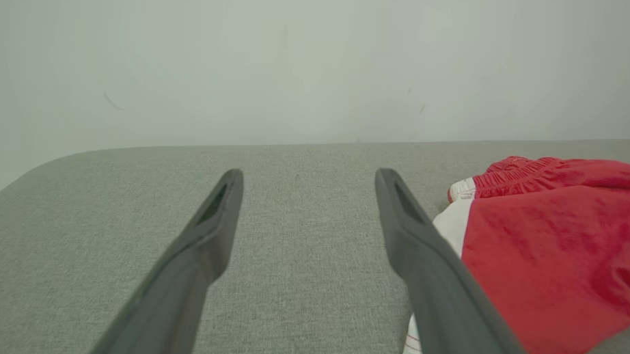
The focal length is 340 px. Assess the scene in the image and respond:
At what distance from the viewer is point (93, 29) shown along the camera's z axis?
48.4 centimetres

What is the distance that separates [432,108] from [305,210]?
40.1 cm

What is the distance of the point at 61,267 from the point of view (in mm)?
258

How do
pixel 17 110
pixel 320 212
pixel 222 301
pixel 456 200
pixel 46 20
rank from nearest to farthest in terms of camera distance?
1. pixel 222 301
2. pixel 456 200
3. pixel 320 212
4. pixel 46 20
5. pixel 17 110

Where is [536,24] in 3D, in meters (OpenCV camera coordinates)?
(0.377, -0.258, 0.554)

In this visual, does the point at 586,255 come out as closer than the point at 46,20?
Yes

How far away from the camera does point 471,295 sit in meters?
0.068

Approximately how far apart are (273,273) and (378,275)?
7.8 cm

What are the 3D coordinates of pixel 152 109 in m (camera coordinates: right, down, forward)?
(-0.283, -0.117, 0.558)

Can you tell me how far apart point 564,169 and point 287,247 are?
0.234 meters

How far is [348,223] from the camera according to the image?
0.304m

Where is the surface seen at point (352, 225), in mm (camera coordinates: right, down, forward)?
(31, 42, 301)

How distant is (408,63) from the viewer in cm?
56.5

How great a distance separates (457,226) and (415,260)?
19.5 centimetres

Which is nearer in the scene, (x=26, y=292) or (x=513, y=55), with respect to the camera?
(x=26, y=292)

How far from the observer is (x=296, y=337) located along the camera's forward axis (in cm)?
21.9

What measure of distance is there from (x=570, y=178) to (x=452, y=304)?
26.7 cm

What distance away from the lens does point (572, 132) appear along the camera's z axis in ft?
2.189

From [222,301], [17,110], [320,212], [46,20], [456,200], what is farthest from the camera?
[17,110]

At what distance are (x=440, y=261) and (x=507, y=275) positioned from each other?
193 millimetres

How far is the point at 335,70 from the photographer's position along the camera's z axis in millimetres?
557

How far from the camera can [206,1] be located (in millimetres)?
482

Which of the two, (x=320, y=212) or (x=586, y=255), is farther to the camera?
(x=320, y=212)
